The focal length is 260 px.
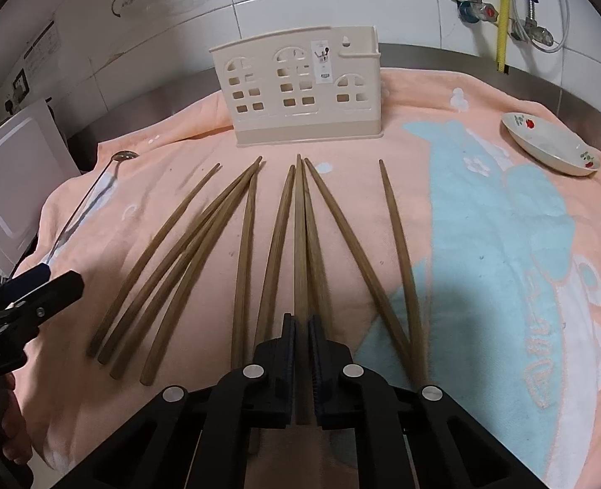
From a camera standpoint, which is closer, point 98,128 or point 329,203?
point 329,203

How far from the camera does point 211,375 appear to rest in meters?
0.12

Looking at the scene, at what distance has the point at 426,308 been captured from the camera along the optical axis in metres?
0.13

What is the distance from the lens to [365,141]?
0.28 m

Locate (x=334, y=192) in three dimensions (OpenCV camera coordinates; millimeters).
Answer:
(29, -45, 215)

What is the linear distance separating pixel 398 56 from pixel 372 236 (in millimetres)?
334

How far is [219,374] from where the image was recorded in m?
0.12

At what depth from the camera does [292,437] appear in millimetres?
92

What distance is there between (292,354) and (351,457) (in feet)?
0.19

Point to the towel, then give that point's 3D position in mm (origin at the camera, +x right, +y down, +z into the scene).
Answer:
(487, 224), at (146, -18, 162)

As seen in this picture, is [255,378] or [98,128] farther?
[98,128]

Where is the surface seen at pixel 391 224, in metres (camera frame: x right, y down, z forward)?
(0.066, -0.015, 0.178)

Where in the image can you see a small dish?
(550, 149)

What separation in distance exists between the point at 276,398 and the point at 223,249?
13.5cm

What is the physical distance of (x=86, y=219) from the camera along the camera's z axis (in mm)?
278

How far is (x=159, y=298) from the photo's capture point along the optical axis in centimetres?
15.6

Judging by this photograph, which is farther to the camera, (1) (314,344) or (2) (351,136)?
(2) (351,136)

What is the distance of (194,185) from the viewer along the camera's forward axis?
262 millimetres

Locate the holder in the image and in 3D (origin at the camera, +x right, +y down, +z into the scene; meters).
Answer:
(299, 90), at (-0.001, -0.174, 0.253)

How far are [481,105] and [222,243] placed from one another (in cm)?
45.5
